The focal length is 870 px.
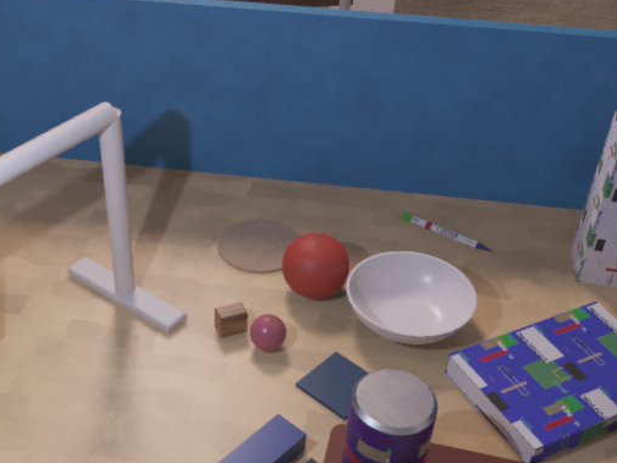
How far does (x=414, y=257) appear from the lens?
1021mm

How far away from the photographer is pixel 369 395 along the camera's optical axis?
748 millimetres

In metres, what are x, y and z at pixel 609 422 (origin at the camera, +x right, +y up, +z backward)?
(0.291, -0.185, -0.864)

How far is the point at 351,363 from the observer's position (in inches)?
36.39

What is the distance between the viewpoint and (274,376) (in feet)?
2.976

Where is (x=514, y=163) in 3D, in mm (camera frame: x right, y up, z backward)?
(265, 87, -1153)

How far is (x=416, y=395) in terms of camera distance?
75.2cm

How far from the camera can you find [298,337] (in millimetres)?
957

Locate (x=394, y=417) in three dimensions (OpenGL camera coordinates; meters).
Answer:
(0.071, -0.155, -0.730)

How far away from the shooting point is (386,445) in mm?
730

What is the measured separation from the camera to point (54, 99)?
1.158 meters

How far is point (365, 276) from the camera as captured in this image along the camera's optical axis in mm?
1006
